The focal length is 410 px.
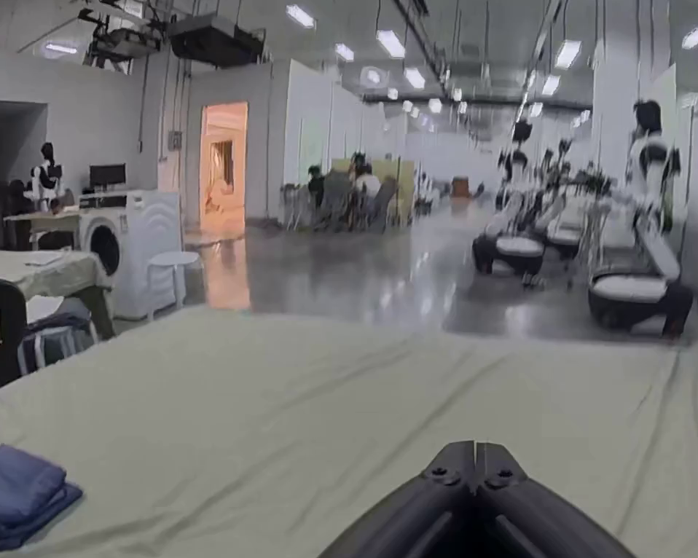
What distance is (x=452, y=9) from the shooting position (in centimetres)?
804.1

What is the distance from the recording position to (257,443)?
0.671m

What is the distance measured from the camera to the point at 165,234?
117.15 inches

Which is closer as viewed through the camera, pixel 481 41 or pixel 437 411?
pixel 437 411

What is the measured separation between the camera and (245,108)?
7.751 metres

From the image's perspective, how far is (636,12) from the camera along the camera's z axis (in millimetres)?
4367

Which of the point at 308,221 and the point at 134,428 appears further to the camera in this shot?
the point at 308,221

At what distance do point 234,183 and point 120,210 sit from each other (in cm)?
616.8

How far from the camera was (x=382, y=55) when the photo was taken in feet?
27.256

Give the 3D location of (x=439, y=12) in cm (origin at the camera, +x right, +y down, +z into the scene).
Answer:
(172.5, -619.4, 822.2)

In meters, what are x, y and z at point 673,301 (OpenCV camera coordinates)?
(2.022, 0.152, 2.049)

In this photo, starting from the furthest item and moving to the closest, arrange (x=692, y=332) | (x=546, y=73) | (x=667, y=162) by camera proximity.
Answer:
(x=546, y=73) > (x=692, y=332) > (x=667, y=162)

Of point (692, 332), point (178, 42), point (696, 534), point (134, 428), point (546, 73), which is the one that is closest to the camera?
point (696, 534)

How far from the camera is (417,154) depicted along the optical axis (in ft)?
27.286

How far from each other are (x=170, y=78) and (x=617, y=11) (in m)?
8.078

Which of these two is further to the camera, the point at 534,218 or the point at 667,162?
the point at 534,218

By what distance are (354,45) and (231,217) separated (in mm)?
4578

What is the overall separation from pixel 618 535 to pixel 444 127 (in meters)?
8.828

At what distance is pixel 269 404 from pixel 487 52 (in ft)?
31.349

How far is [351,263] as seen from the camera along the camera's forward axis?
16.147 feet

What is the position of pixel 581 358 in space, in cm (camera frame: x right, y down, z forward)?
(58.7, 21.1, 93.5)

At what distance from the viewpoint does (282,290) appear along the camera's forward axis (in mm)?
3777

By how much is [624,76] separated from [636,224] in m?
4.270
